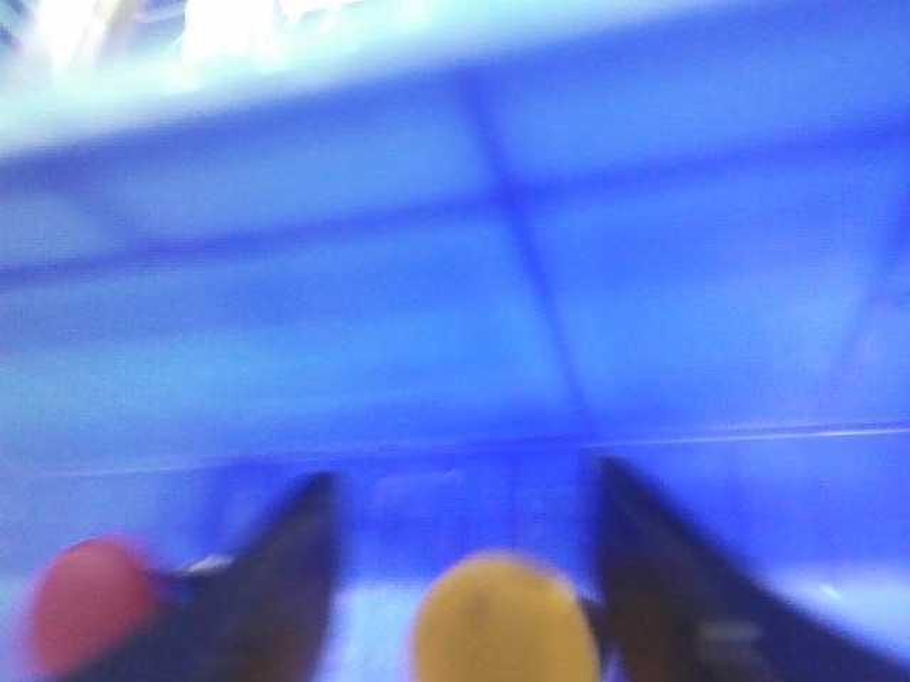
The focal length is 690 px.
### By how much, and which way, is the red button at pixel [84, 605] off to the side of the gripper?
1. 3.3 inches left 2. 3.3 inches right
1

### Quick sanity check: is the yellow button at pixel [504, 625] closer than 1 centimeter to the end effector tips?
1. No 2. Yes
1

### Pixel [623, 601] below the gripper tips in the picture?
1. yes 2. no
1

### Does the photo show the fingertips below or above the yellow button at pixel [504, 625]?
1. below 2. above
2

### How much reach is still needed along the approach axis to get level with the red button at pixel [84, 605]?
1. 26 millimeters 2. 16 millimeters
1

